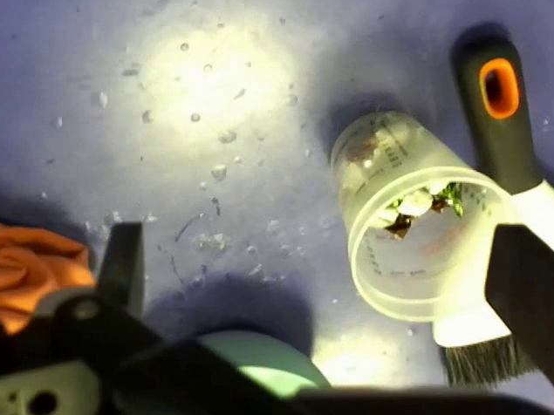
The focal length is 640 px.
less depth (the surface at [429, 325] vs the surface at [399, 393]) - the surface at [399, 393]
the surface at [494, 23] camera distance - 15.9 inches
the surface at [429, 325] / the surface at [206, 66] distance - 10.9 inches
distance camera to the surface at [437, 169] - 13.1 inches
